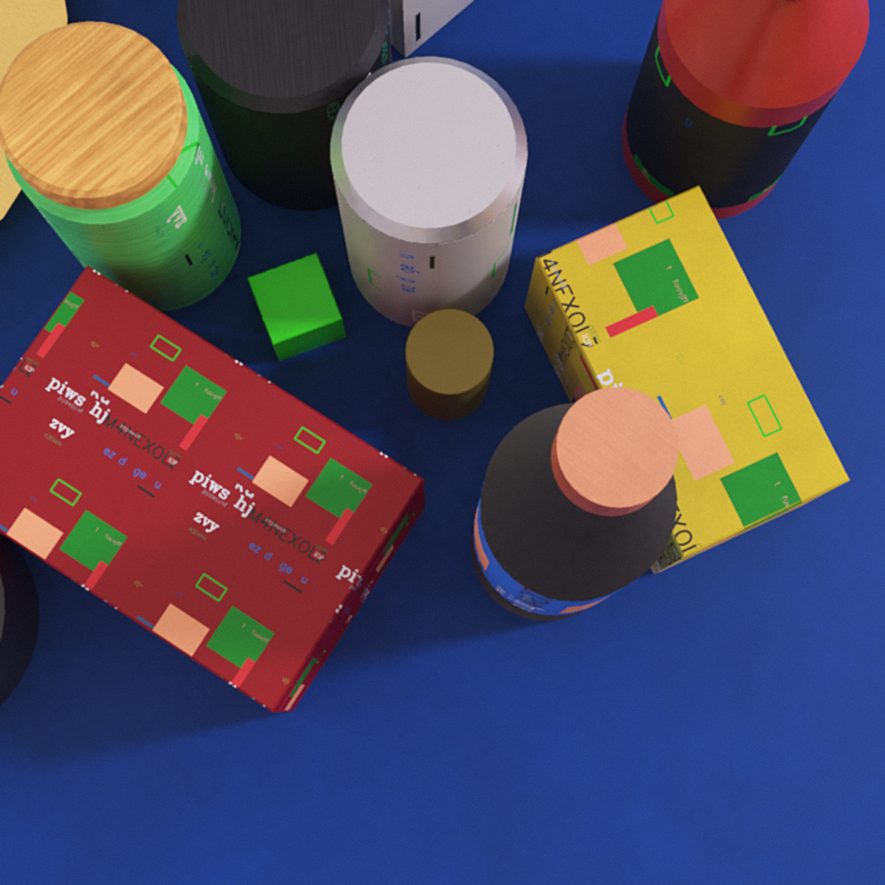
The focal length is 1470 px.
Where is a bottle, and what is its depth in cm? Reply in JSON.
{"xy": [576, 504], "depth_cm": 37.4}
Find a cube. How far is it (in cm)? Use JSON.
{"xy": [297, 306], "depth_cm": 57.5}
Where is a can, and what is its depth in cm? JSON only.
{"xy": [281, 85], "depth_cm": 50.5}
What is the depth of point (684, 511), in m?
0.52
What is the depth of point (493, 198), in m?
0.49
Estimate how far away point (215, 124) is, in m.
0.56
